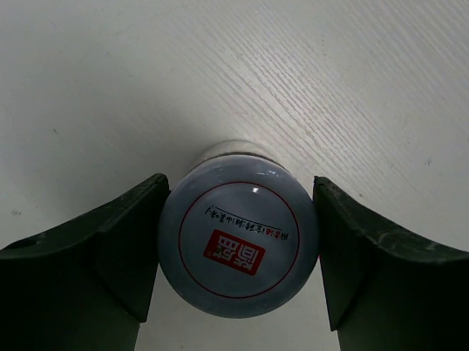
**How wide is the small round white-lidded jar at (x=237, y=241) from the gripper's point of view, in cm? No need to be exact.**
6 cm

